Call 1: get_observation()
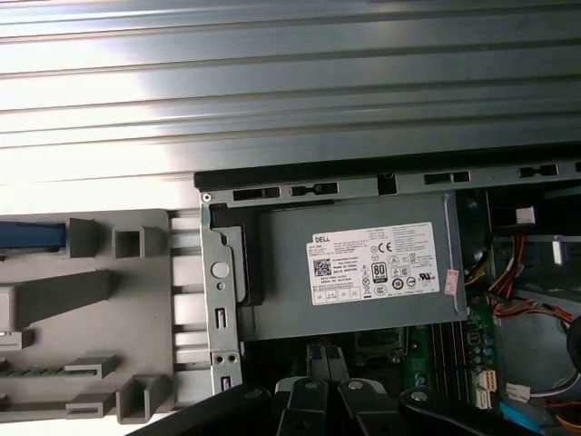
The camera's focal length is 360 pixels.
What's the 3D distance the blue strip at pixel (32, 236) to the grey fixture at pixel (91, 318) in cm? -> 11.4
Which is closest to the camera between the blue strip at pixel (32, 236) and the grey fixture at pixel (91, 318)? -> blue strip
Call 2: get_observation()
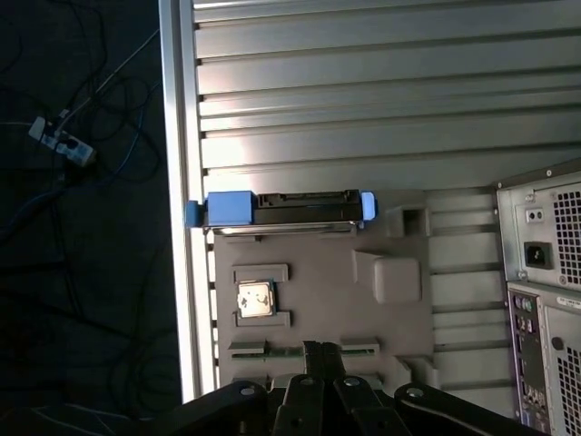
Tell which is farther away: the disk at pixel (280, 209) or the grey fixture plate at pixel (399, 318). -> grey fixture plate
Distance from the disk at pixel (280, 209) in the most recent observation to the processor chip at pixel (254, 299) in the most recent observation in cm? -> 16.2
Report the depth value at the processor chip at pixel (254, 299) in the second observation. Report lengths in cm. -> 35.5
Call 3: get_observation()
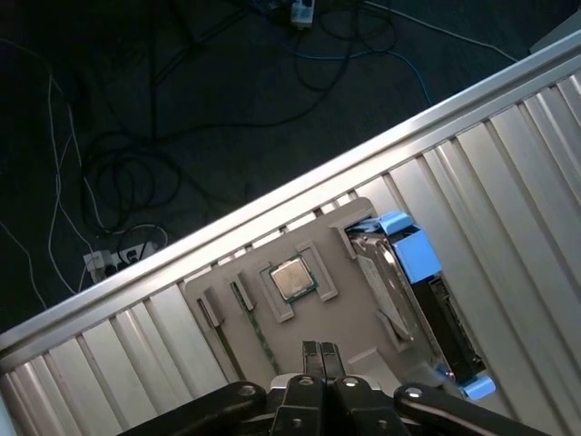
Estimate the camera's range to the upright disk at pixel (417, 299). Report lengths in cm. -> 21.3
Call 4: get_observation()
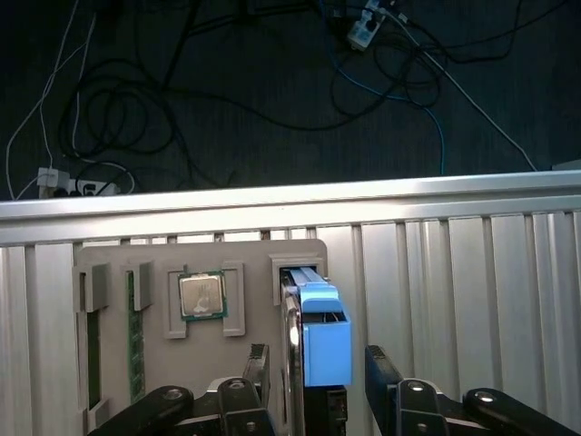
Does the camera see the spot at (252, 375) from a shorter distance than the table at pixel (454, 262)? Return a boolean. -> True
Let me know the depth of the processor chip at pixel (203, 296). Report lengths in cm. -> 28.8
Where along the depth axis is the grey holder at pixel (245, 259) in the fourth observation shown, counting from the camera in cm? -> 30.2
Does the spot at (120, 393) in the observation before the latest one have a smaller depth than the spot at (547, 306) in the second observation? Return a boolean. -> False
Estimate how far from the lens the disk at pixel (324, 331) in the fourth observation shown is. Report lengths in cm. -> 15.2
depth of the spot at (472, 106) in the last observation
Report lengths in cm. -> 118.9
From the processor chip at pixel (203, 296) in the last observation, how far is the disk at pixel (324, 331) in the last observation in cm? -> 16.1
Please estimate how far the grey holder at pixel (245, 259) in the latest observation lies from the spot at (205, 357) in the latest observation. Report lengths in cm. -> 8.7
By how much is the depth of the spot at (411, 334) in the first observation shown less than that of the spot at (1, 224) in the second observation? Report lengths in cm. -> 87.7
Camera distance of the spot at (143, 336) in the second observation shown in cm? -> 121.7
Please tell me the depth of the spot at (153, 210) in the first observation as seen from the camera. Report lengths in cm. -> 37.1
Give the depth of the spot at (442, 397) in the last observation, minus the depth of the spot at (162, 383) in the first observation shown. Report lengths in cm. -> -24.8
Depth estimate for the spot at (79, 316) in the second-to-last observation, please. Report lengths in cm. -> 37.2
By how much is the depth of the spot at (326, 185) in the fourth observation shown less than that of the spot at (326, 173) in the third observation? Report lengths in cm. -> 5.6
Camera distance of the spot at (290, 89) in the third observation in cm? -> 121.0
